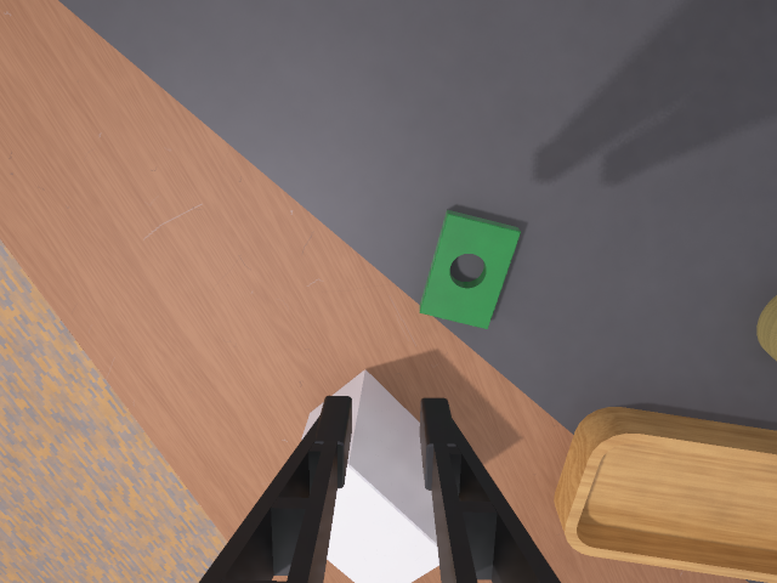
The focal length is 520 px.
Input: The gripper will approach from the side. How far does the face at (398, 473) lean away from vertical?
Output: 0 deg.
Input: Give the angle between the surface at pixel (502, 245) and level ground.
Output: 0 deg.
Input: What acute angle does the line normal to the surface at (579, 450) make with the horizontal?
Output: 0 deg.
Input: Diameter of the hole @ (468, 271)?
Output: 0.02 metres.
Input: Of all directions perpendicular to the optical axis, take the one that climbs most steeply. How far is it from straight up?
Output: 69 deg.
